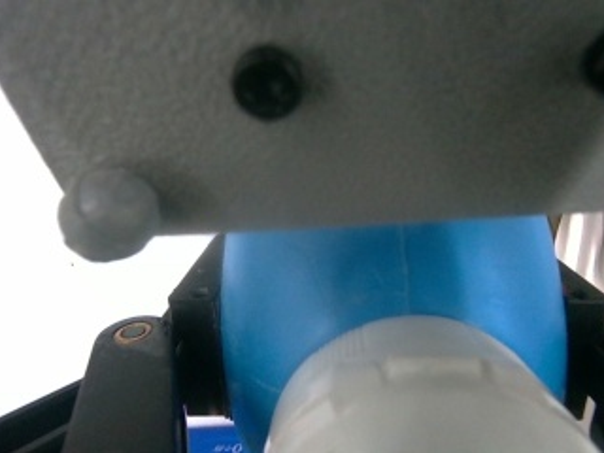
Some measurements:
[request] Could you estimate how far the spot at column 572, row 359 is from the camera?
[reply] Somewhere near 7.5cm.
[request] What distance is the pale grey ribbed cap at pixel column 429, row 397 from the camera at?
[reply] Around 4.8cm.
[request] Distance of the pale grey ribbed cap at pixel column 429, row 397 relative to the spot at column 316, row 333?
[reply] Approximately 2.1cm.
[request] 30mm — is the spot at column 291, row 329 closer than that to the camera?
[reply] No.
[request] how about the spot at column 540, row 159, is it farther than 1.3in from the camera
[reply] Yes.
